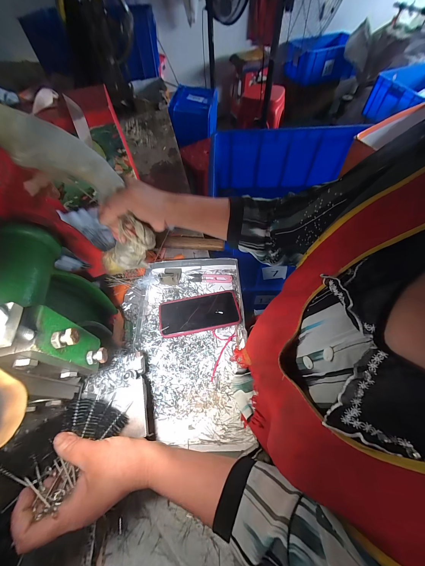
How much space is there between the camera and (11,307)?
144 millimetres

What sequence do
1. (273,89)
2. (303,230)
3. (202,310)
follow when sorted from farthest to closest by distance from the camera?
(273,89)
(202,310)
(303,230)

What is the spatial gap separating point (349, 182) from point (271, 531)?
0.353m

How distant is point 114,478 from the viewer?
0.221 metres

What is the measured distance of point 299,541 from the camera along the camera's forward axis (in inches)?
7.60

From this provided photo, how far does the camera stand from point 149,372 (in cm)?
38.4

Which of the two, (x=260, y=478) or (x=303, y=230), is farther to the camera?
(x=303, y=230)

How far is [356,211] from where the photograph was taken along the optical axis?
214 mm

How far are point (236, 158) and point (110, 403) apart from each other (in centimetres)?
90.4

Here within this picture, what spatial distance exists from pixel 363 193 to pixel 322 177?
35.00 inches

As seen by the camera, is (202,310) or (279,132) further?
(279,132)

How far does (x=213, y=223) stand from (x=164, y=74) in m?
2.373

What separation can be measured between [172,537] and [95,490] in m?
0.170

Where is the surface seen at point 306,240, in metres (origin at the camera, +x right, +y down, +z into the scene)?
(0.137, -0.062, 0.314)

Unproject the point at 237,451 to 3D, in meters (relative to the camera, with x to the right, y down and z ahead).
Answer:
(0.036, 0.250, 0.321)

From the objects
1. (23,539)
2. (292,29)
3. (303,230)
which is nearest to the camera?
(23,539)

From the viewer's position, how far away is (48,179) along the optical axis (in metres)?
0.231

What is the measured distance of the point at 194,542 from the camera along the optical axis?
287mm

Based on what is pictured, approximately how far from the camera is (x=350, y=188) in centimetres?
23.6

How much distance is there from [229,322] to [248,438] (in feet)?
0.619

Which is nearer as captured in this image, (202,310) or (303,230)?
(303,230)

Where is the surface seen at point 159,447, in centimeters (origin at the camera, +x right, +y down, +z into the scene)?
(-6.2, 19.3, 25.3)

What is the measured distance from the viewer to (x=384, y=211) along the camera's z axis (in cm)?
19.9
